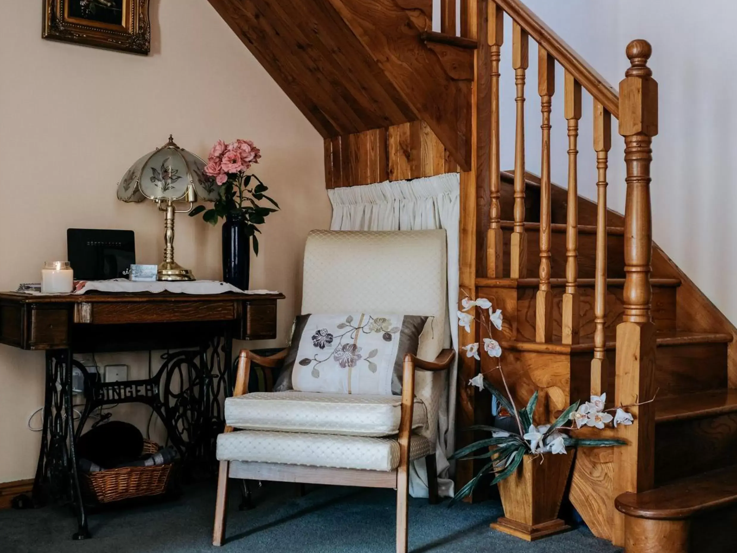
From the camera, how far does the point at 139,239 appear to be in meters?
3.20

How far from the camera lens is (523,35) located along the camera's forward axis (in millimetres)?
2838

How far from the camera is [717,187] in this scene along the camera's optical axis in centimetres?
320

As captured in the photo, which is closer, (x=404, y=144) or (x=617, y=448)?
(x=617, y=448)

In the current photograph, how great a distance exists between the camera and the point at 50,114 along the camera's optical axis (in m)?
3.02

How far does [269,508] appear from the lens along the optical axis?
2.83m

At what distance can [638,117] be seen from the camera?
234 cm

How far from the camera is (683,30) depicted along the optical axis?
3360mm

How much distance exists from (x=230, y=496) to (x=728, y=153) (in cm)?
231

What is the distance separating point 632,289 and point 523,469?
637 millimetres

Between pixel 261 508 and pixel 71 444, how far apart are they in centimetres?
67

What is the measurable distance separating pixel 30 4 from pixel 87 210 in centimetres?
75

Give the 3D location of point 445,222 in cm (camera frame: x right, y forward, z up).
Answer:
(29, 307, 20)

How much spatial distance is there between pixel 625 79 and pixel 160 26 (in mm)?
1862

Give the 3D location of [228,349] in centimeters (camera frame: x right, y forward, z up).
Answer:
(-52, 303, -27)

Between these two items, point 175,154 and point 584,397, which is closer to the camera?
point 584,397

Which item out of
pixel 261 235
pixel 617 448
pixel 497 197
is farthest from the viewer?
pixel 261 235

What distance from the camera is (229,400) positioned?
8.22 ft

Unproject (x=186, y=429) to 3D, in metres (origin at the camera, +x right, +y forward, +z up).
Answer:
(-0.72, 3.25, -0.60)

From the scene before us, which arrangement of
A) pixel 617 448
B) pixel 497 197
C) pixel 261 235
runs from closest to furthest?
pixel 617 448, pixel 497 197, pixel 261 235

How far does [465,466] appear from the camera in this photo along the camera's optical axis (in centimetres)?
296

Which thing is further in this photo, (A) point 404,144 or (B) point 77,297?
(A) point 404,144

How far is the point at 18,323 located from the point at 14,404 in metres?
0.48
